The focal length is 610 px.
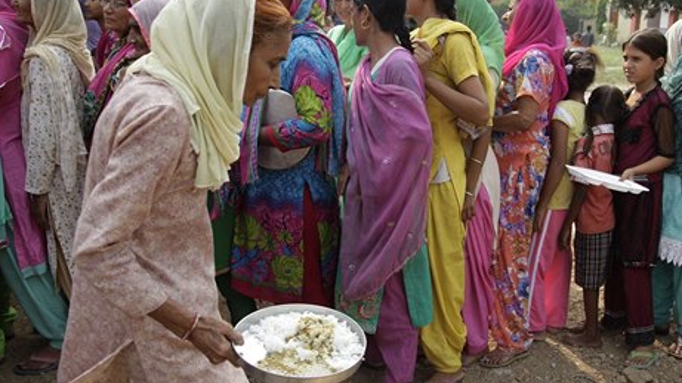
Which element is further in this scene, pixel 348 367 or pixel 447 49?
pixel 447 49

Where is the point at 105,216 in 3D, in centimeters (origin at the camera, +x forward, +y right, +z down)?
(141, -54, 6)

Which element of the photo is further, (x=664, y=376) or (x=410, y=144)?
(x=664, y=376)

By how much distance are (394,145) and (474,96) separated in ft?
1.46

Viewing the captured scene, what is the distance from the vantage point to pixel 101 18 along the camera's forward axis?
17.0ft

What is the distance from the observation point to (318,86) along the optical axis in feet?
8.77

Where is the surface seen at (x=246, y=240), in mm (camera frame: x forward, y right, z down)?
(2945, -452, 233)

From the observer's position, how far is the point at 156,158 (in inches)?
56.5

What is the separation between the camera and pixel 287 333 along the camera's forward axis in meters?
2.10

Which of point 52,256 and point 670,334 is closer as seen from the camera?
point 52,256

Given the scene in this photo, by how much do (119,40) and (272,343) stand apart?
88.8 inches

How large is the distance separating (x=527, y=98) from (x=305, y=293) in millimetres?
1479

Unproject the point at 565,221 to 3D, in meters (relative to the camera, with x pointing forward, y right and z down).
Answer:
(3.50, 1.29, 0.17)

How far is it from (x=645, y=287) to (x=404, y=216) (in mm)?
1653

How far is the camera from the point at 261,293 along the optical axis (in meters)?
2.97

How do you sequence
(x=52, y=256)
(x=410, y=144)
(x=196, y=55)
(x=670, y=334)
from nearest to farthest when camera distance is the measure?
(x=196, y=55)
(x=410, y=144)
(x=52, y=256)
(x=670, y=334)

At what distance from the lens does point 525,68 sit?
311 centimetres

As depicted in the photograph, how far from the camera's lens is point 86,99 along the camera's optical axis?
308 centimetres

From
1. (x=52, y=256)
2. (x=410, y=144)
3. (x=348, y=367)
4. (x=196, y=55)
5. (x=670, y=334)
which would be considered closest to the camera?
(x=196, y=55)

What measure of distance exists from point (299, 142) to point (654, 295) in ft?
7.93

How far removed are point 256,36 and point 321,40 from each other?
3.75ft

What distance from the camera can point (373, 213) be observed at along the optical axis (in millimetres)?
2730

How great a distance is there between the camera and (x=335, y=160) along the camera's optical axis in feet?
9.53
